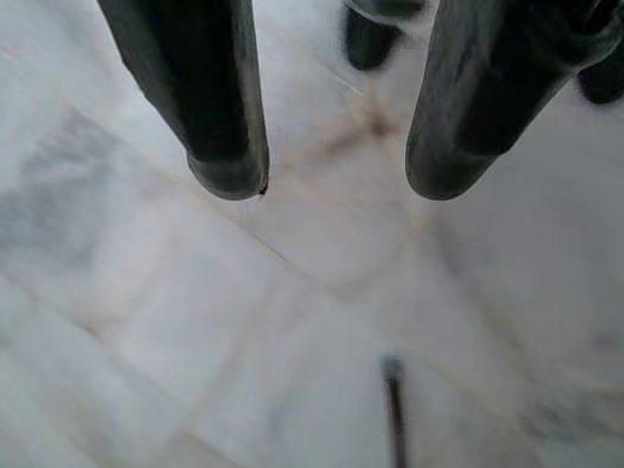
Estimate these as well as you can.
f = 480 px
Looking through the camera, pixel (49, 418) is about 762 mm away.
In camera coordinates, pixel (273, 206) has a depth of 615 mm.
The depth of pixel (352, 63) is 585 mm.
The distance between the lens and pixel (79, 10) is 592 mm.
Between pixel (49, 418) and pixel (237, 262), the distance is 432 mm.
